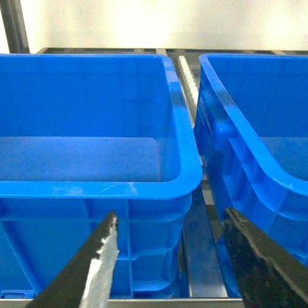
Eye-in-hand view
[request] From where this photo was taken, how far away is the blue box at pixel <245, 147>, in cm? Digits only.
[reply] 23.0
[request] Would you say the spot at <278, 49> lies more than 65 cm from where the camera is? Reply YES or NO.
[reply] YES
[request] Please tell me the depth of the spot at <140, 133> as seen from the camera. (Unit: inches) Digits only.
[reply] 19.4
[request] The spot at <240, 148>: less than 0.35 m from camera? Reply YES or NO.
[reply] YES
